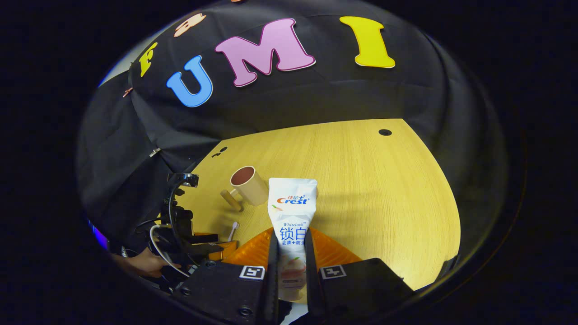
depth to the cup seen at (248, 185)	32.8 centimetres.
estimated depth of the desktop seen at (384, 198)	25.9 centimetres.
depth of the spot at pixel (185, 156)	86.2 centimetres.
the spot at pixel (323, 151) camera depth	47.0 centimetres.
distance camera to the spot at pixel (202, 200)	46.3 centimetres.
